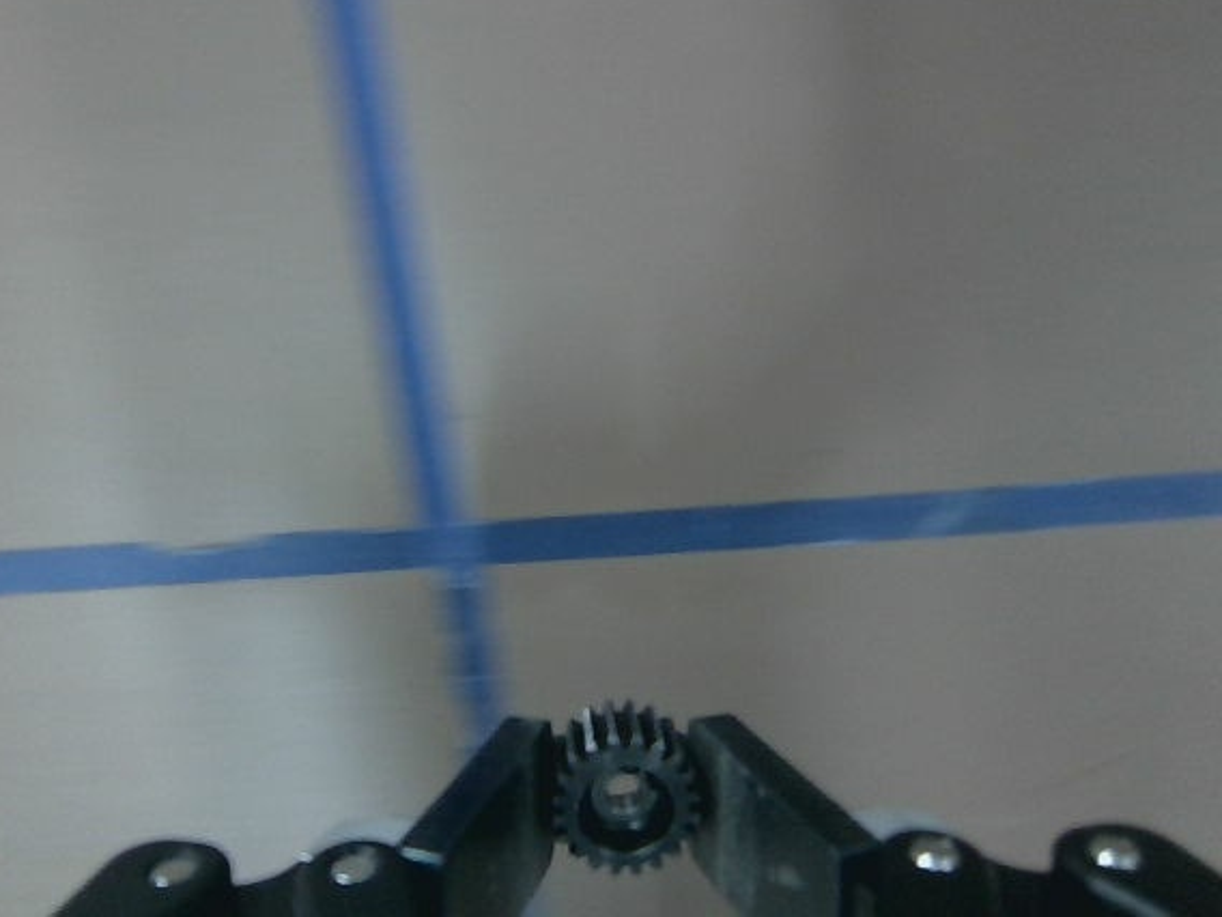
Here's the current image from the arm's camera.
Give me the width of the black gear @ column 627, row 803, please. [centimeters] The breadth of the black gear @ column 627, row 803 is about 1.9 cm.
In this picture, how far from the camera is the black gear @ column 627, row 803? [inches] Seen from the camera, the black gear @ column 627, row 803 lies at a depth of 5.5 in.
